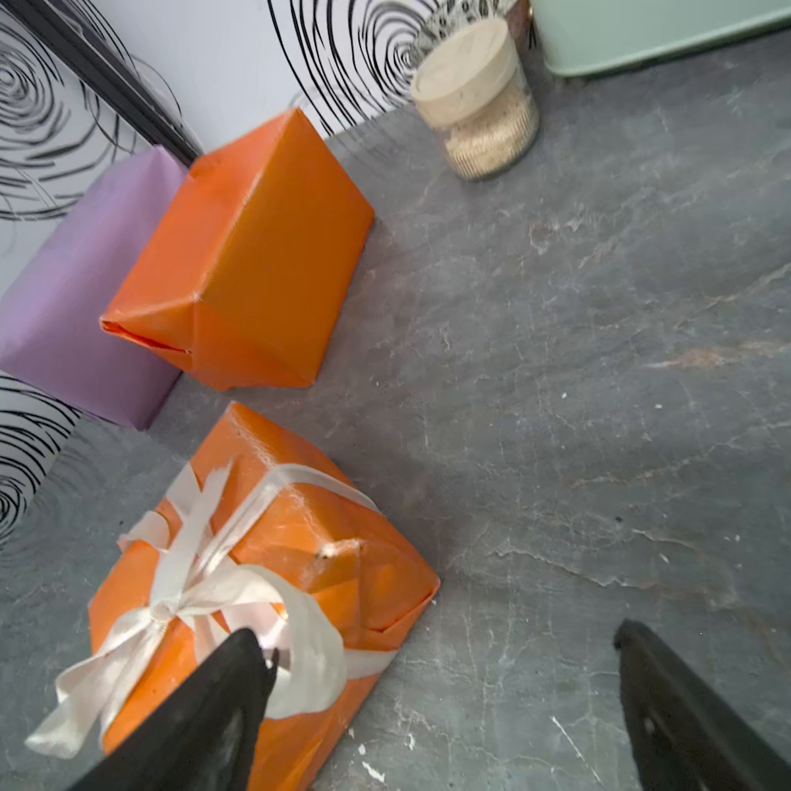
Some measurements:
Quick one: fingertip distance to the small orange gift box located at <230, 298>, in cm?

It's 26.7 cm.

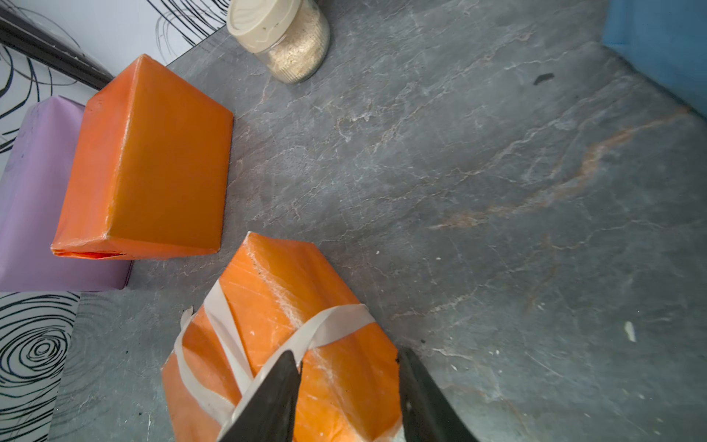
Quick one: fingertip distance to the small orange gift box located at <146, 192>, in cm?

It's 25.0 cm.

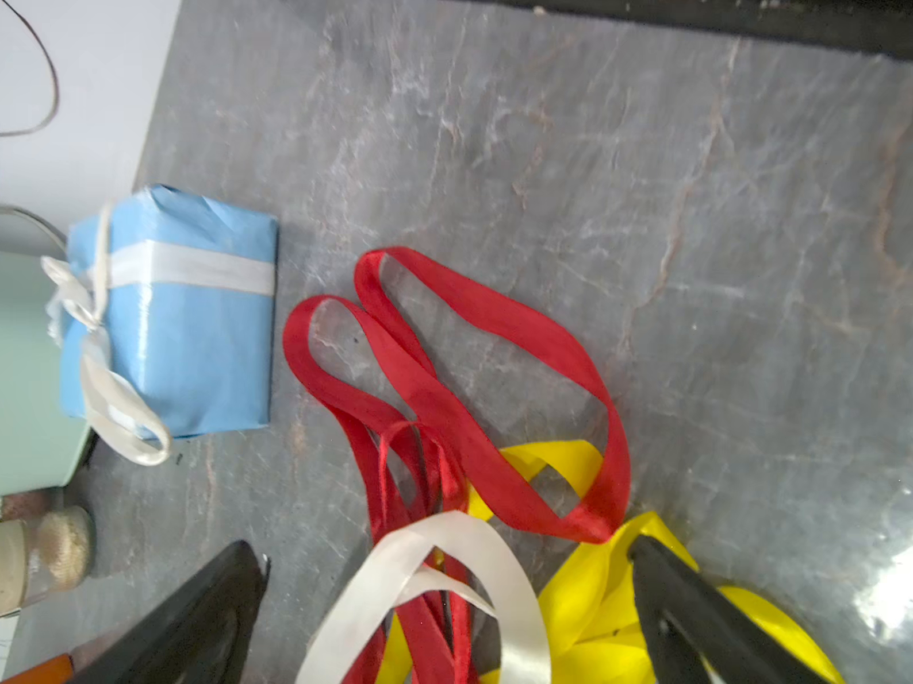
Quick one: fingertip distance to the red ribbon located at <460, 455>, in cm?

It's 8.0 cm.

